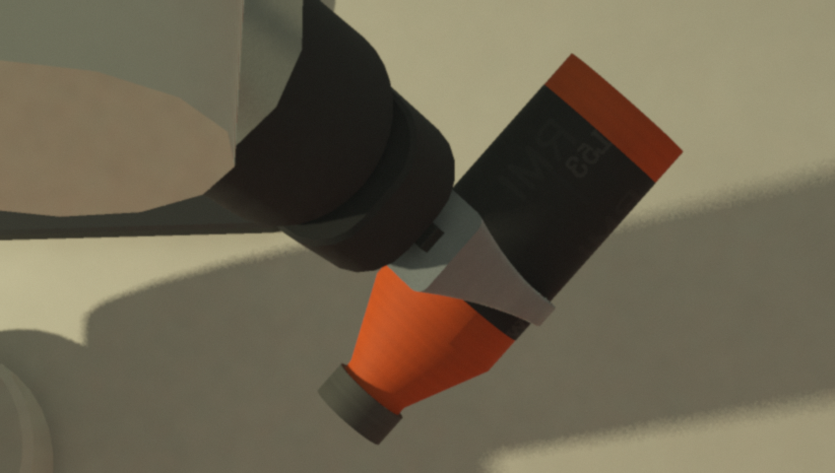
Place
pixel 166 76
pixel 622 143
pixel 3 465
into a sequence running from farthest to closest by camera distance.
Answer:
pixel 3 465
pixel 622 143
pixel 166 76

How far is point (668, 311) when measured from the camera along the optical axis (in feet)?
3.83

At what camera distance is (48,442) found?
1.21m

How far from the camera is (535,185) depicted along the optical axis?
86.7 centimetres

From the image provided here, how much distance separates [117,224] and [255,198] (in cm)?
52.8

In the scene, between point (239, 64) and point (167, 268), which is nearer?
point (239, 64)

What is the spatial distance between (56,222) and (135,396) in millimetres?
100

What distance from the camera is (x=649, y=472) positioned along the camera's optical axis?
3.750 ft

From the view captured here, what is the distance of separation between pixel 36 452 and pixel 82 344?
68 mm

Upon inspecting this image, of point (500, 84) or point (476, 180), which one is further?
point (500, 84)

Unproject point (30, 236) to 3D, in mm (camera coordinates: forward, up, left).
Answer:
(1248, 0, 196)

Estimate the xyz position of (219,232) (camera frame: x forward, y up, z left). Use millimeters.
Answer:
(1228, 2, 99)

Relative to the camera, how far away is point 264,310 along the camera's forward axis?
1214 mm

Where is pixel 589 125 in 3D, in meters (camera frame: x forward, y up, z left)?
(0.866, 0.039, -0.060)

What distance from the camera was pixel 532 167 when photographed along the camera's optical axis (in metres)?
0.87

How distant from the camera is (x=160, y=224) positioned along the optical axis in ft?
4.03

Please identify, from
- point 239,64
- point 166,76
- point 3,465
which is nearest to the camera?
point 166,76

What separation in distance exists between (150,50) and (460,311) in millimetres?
314

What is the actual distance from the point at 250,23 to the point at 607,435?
54.7 cm

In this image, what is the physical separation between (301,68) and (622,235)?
52.2 cm

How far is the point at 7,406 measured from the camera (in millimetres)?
1187

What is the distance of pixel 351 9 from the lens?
1261mm

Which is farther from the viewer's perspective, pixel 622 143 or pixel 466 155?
pixel 466 155
